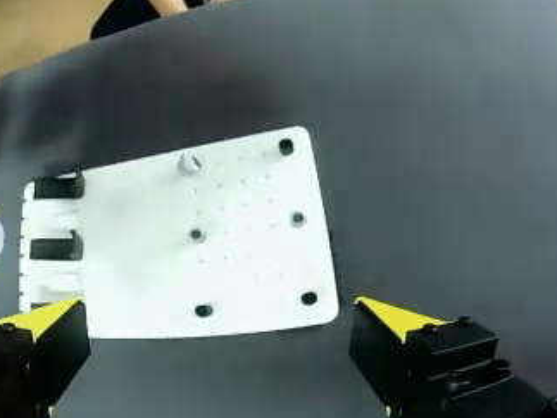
estimated depth of the board at 192,242 (centimetres): 28.8
depth to the point at 331,182 (centimetres): 29.5
shallower of the point at 112,75 and the point at 156,349: point at 156,349
depth reading for the point at 31,235 (centimetres): 30.7
the point at 364,239 range from camera (centimetres): 28.0
camera proximity the point at 116,99 vs the point at 514,348: point at 514,348
